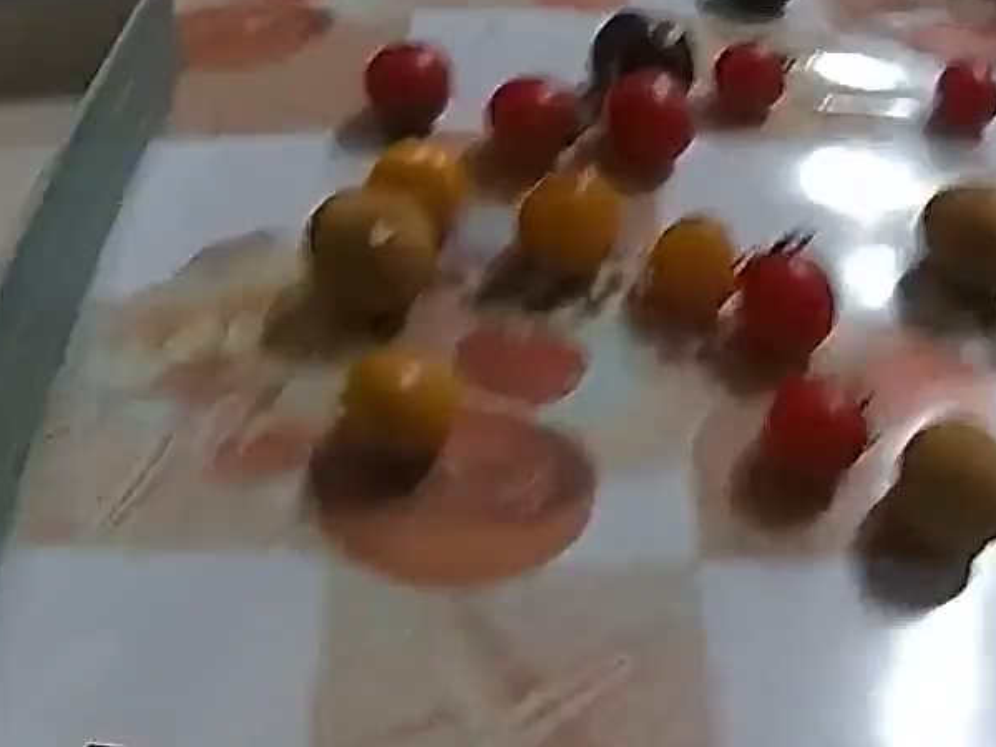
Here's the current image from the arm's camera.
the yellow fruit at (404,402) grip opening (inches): 0.8
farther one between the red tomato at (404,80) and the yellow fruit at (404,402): red tomato
